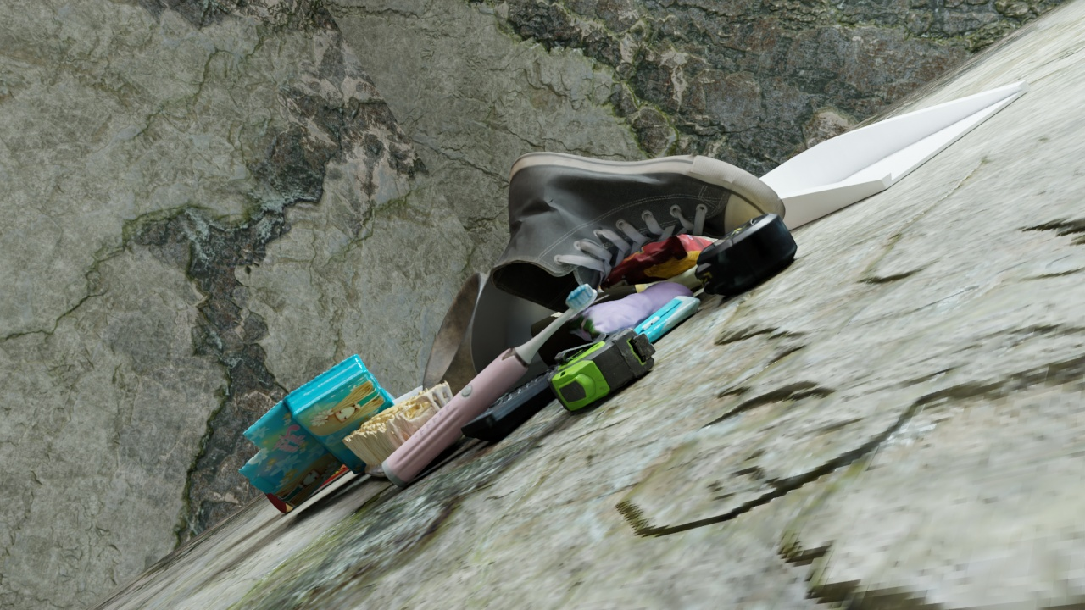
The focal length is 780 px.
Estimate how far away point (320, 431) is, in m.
0.892
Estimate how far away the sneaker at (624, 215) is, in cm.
64.1
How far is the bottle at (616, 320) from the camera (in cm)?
70.4
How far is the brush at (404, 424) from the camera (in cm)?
76.9
